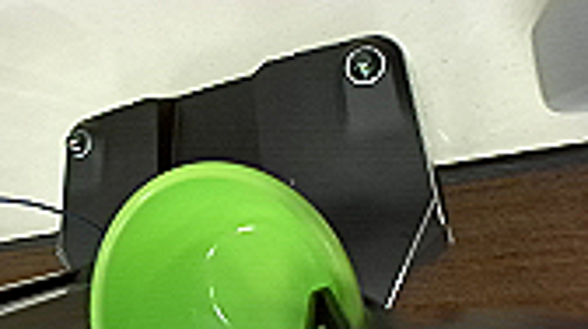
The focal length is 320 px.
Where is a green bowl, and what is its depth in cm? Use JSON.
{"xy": [222, 257], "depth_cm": 16.6}
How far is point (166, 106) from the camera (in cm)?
58.3
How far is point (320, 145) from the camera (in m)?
0.447
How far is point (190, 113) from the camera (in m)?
0.589
